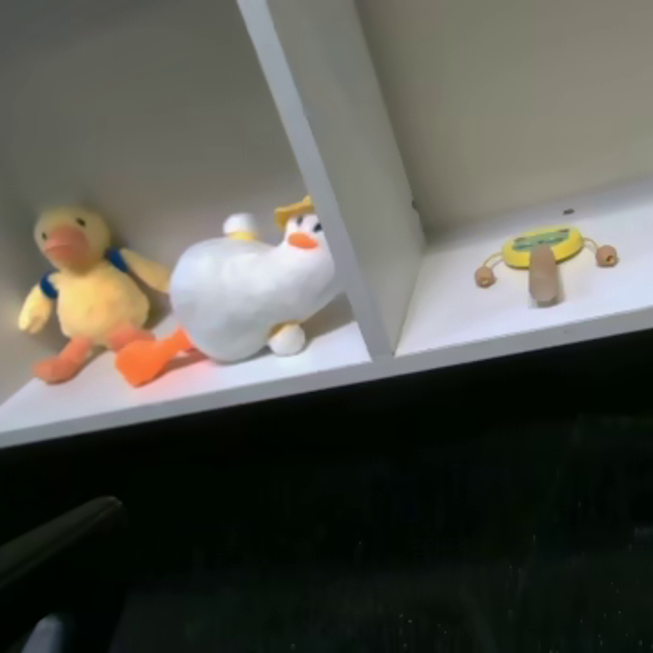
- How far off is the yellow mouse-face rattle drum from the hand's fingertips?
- 28.8cm from the fingertips.
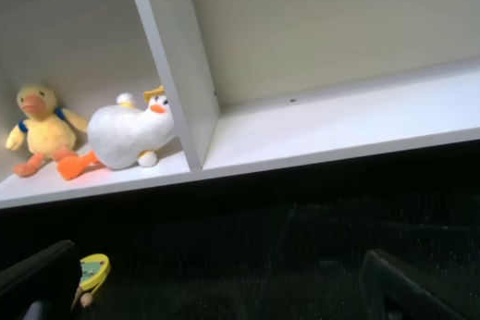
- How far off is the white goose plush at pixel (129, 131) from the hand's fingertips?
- 26.9cm from the fingertips.
